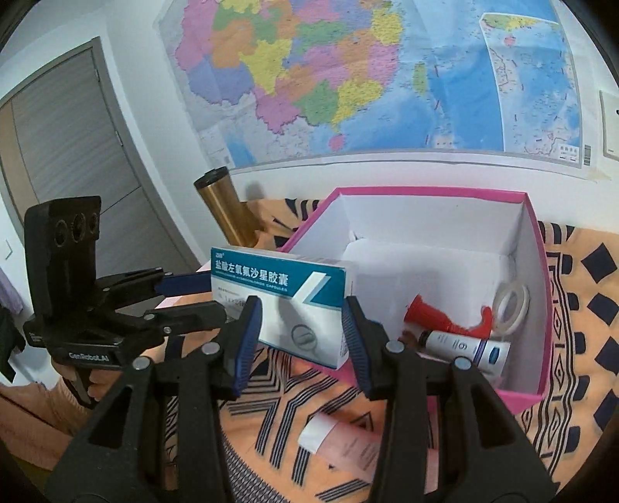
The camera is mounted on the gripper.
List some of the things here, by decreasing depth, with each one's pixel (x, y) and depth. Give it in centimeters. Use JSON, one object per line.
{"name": "gold tumbler", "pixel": [239, 226], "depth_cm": 52.7}
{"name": "pink white storage box", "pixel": [454, 248], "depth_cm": 30.5}
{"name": "red plastic object", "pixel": [419, 312], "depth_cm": 23.2}

